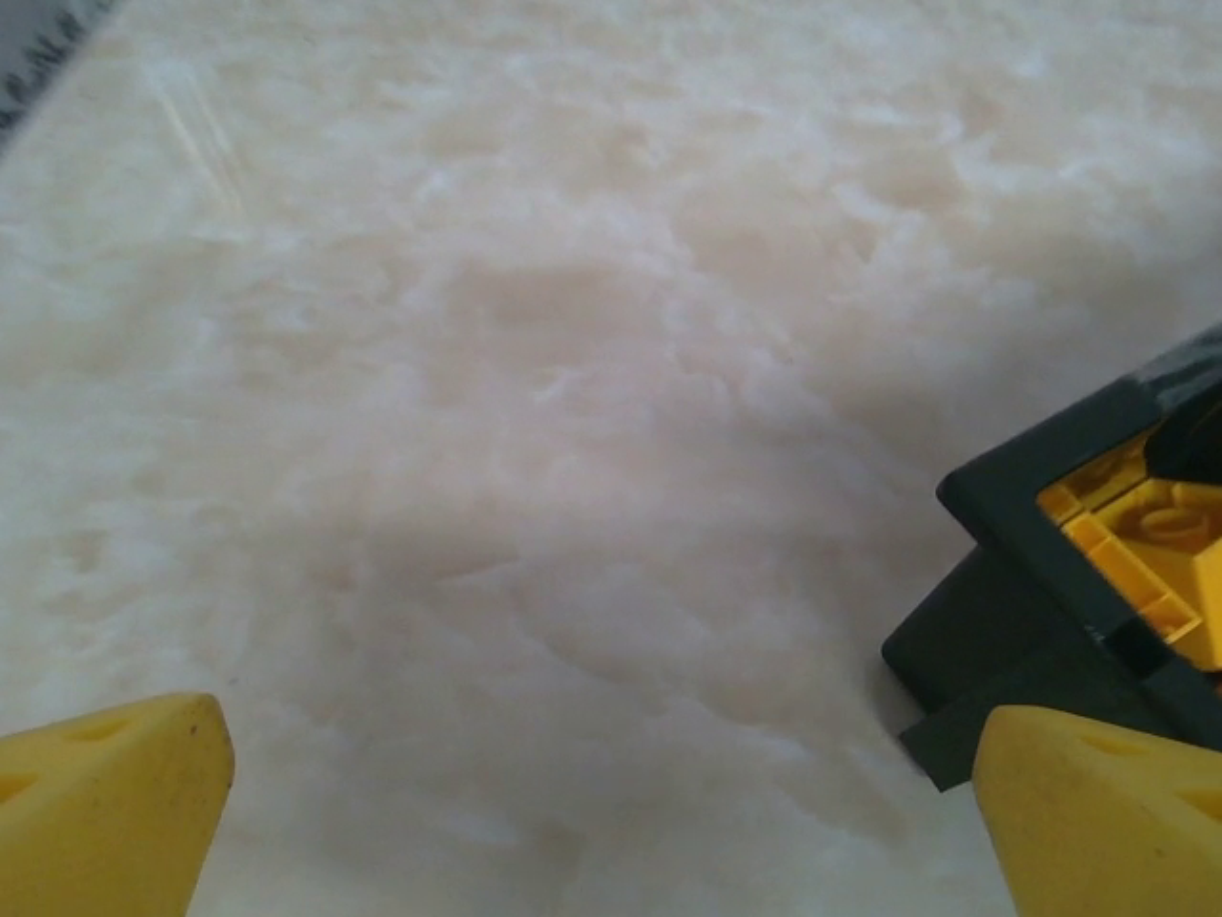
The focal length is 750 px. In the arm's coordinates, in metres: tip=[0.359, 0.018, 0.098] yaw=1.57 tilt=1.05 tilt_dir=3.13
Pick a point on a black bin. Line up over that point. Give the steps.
Black bin: at (993, 558)
Going straight down, the gripper lands at: (595, 838)
Error right in the picture ≈ 0.063 m
Error up in the picture ≈ 0.031 m
Picture right, in the arm's axes = (cos(yaw), sin(yaw)) = (cos(1.57), sin(1.57)) = (0.001, 1.000)
Picture up, in the arm's axes = (-sin(yaw), cos(yaw)) = (-1.000, 0.001)
Move = error right · picture right + error up · picture up = 0.063 · (0.001, 1.000) + 0.031 · (-1.000, 0.001) = (-0.031, 0.063) m
Goal = tip + move = (0.359, 0.018) + (-0.031, 0.063) = (0.328, 0.081) m
Distance to move = √((-0.031)² + 0.063²) = 0.070 m
Lined up already (within 0.02 m)? 0.070 ≥ 0.02, so no
